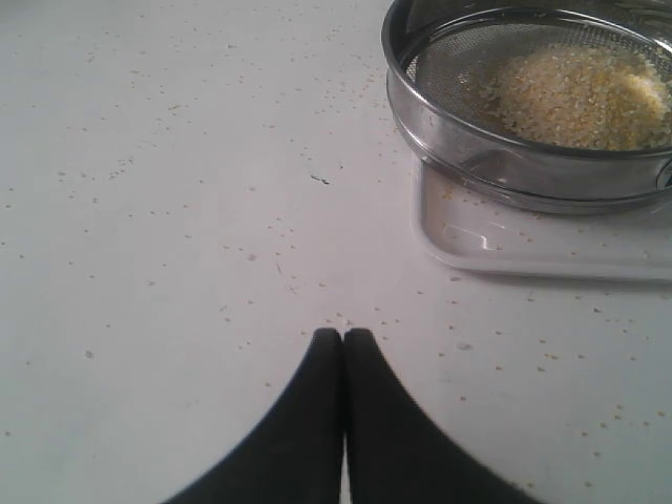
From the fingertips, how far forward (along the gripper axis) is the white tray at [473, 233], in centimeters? 16.2 centimeters
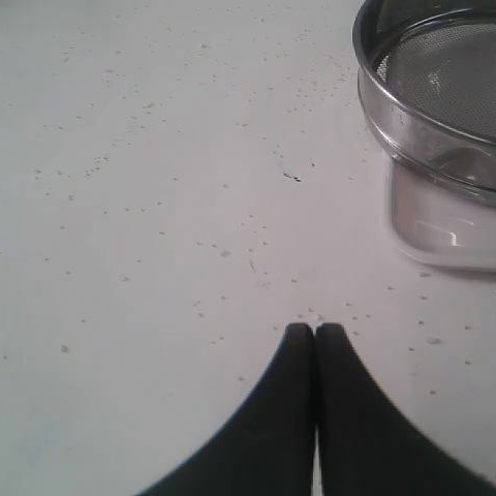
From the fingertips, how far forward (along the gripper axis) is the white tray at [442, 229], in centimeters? 16.2 centimeters
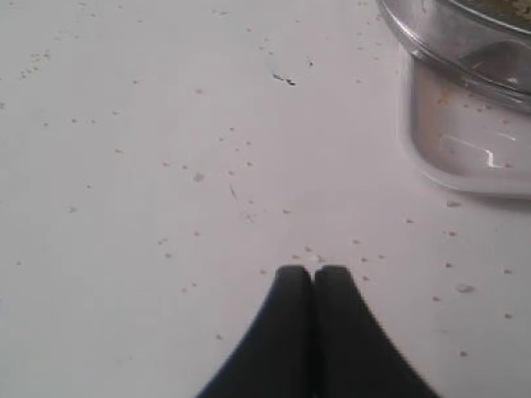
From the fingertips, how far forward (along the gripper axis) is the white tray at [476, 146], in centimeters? 16.2 centimeters
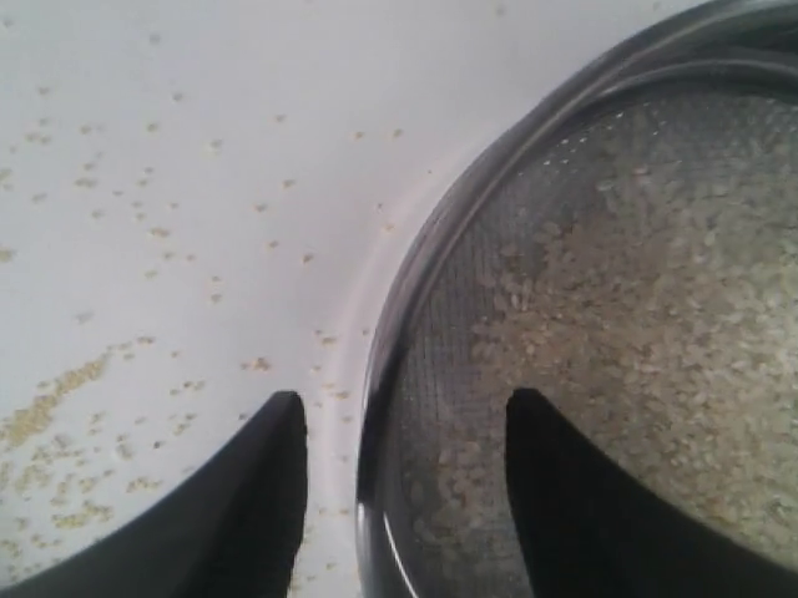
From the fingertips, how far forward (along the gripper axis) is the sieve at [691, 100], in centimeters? 6.8 centimeters
